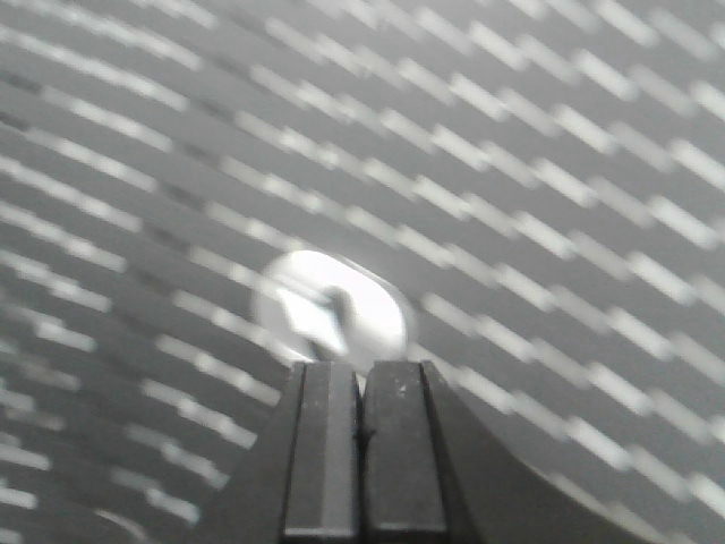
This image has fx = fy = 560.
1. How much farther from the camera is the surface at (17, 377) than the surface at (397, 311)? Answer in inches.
1.2 inches.
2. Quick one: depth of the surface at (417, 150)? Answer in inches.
7.1 inches.
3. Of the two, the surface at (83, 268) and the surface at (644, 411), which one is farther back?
The surface at (83, 268).
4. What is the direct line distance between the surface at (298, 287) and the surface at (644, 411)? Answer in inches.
4.3 inches.
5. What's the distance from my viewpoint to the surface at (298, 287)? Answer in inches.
7.2 inches.
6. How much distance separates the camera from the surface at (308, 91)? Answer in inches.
7.3 inches.
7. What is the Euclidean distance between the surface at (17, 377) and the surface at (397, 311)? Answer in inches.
5.6 inches.
